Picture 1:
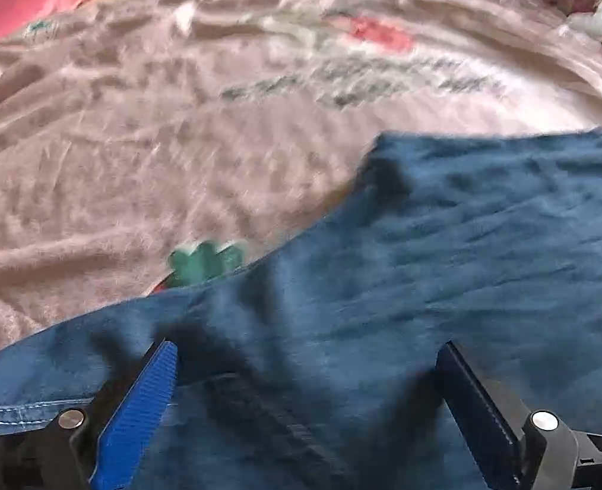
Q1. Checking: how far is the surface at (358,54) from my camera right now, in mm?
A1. Approx. 260 mm

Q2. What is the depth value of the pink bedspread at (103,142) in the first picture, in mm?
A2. Approx. 196 mm

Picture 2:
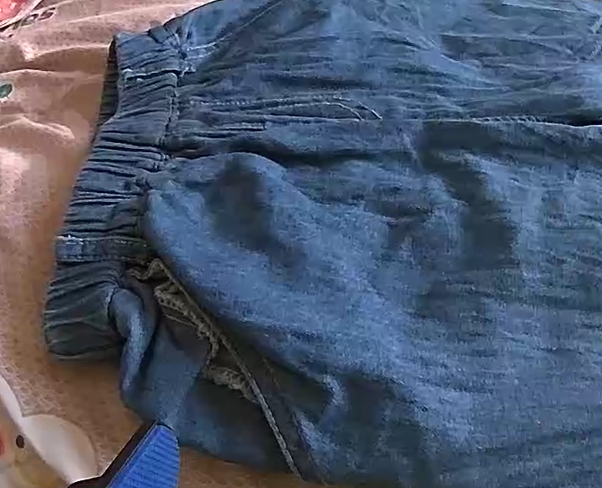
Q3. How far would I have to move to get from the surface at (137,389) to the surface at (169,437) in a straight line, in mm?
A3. Approx. 57 mm

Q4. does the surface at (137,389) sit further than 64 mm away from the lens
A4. Yes

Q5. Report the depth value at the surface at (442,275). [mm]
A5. Approx. 181 mm

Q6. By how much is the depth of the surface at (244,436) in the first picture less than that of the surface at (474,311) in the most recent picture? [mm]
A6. 72 mm

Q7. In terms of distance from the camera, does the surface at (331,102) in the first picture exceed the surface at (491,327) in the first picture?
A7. Yes

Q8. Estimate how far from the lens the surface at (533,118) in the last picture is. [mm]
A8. Approx. 238 mm

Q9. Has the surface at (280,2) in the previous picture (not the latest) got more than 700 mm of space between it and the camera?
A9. No

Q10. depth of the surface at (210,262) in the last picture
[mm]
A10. Approx. 173 mm

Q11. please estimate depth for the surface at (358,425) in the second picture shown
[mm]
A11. Approx. 148 mm

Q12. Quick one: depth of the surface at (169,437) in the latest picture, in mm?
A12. Approx. 107 mm

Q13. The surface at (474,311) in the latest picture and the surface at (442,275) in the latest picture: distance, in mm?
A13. Approx. 18 mm

